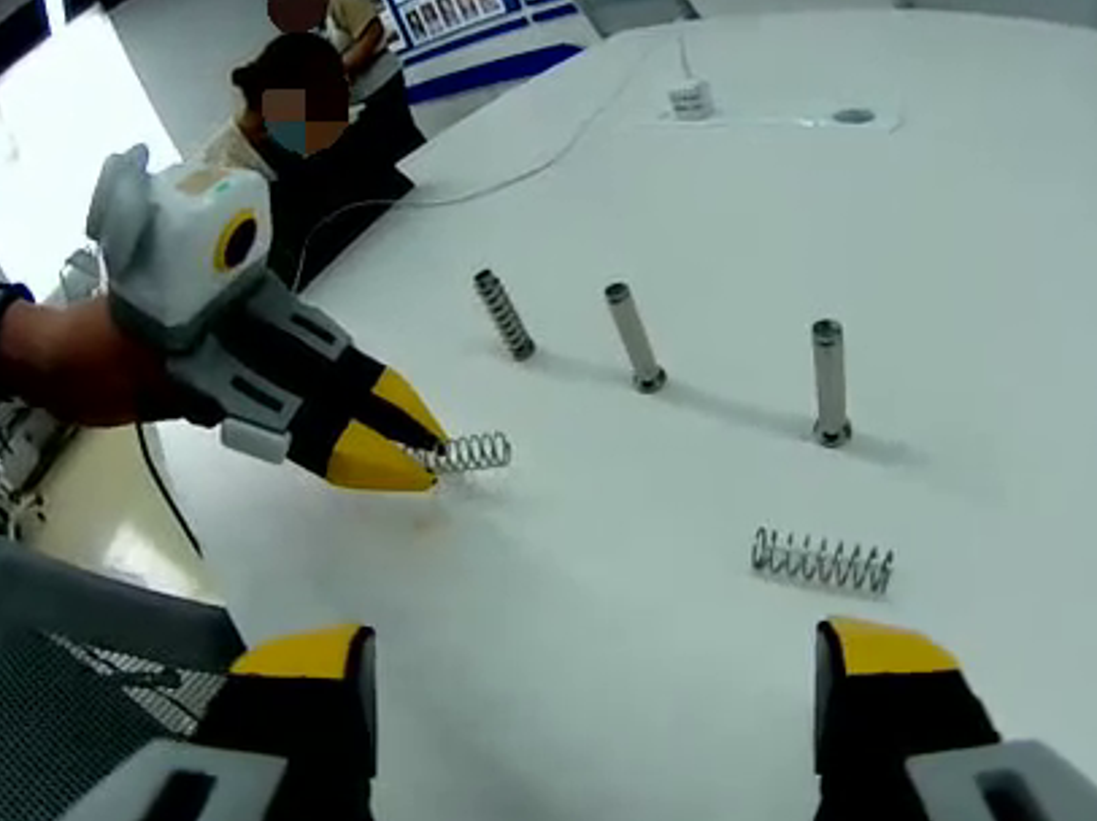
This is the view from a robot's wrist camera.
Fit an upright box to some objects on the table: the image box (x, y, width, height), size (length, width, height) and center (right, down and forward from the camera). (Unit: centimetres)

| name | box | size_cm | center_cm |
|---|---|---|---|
| metal pin | [811, 319, 40, 127] | [1.2, 1.0, 5.6] | [10.7, -0.8, 19.8] |

